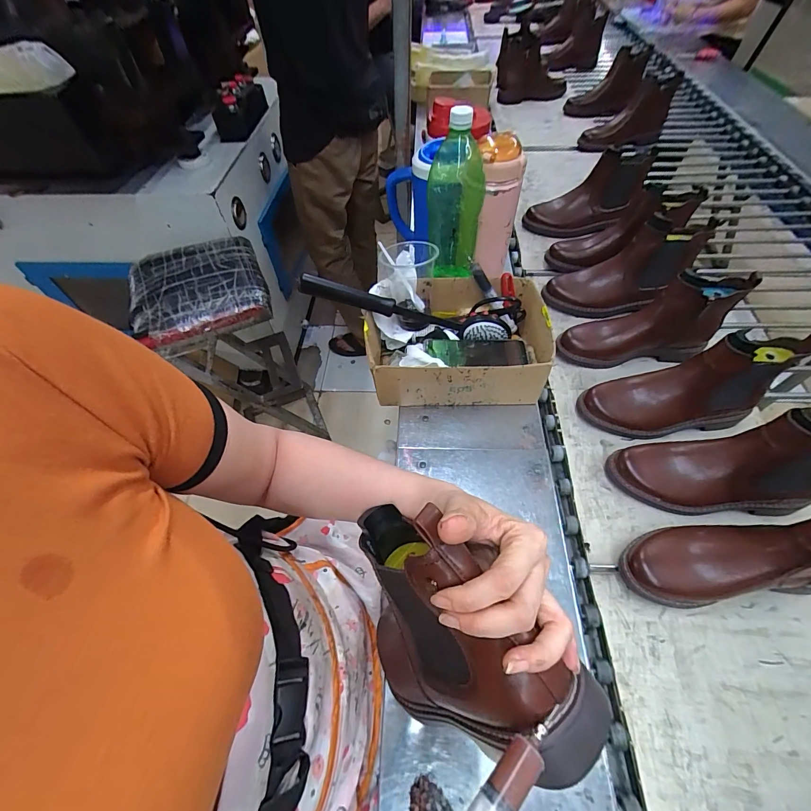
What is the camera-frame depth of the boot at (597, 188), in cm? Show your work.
Edges: (539, 235), (655, 150)
Real span parallel to the image plane ≈ 33.1 cm
Span in pixels = √((655 − 539)² + (235 − 150)²) = 144 px
Focal length ≈ 370 px
Distance from the camera = focal length × real span / span in pixels = 370 × 33.1 / 144 = 85.0 cm
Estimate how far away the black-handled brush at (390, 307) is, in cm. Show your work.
Edges: (299, 290), (524, 317)
Real span parallel to the image plane ≈ 37.2 cm
Span in pixels = √((524 − 299)² + (317 − 290)²) = 227 px
Distance from the camera = focal length × real span / span in pixels = 370 × 37.2 / 227 = 60.6 cm
